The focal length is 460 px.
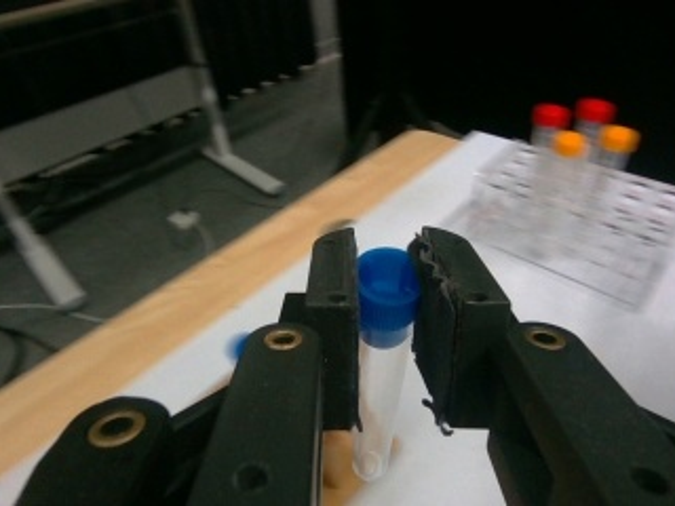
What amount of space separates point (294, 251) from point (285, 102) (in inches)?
76.78

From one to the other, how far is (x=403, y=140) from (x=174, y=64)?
1668mm

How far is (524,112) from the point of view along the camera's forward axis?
1.211 m

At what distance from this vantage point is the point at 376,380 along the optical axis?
10.8 centimetres

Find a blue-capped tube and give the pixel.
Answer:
(384, 359)

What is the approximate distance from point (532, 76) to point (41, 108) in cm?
166.1

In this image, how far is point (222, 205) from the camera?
1.620 meters

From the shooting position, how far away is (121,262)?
1.435 m

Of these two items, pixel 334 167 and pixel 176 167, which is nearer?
pixel 334 167

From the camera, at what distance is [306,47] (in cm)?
247.2

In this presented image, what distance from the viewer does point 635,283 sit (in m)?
0.373

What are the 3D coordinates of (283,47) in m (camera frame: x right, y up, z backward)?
(-0.278, 1.064, -2.360)

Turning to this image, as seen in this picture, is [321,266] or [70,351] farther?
[70,351]

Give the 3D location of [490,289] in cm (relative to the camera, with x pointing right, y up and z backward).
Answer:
(2.6, -0.6, -7.6)

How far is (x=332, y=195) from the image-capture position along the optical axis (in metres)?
0.554

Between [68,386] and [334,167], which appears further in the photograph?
[334,167]

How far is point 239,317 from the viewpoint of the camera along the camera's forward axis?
390mm

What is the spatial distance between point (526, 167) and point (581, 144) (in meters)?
0.074
